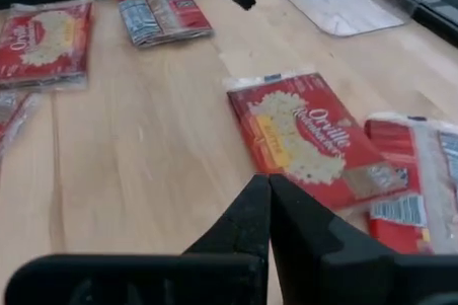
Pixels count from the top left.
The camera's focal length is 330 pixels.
1. If the gripper must move away from the red packet at (307, 142), should it shift left or right in this view?
Left.
2. I want to add a text label beside the red packet at (307, 142) on its side away from the gripper. Should it go to the left or right of the red packet at (307, 142)?
Right.
